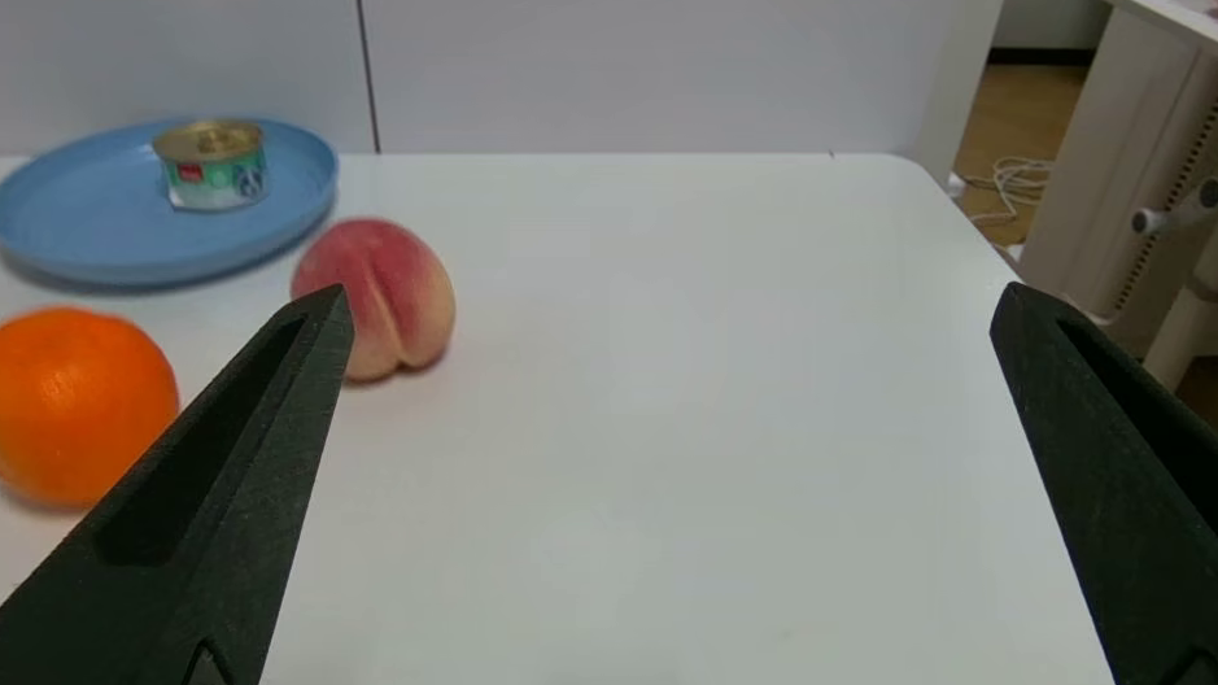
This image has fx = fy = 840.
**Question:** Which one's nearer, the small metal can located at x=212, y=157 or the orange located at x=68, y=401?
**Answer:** The orange.

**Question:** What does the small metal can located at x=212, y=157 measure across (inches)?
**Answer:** 2.3 inches.

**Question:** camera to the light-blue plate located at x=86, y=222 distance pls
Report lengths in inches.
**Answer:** 19.9 inches.

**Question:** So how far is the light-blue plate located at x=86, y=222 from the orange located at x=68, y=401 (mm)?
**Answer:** 256 millimetres.

